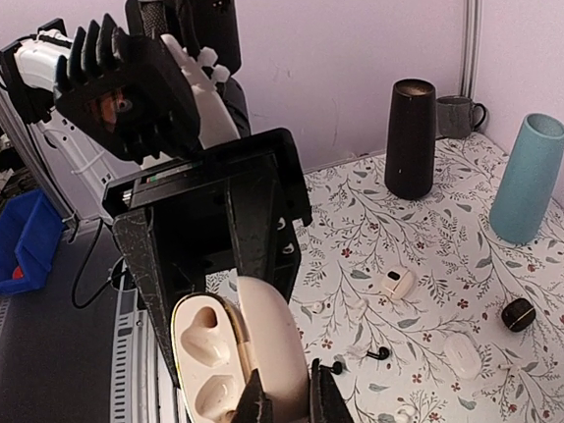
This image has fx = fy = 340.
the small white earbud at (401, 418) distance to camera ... 0.336 metres
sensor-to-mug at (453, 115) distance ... 0.691 metres
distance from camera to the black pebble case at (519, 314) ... 0.373 metres
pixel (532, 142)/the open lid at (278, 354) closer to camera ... the open lid at (278, 354)
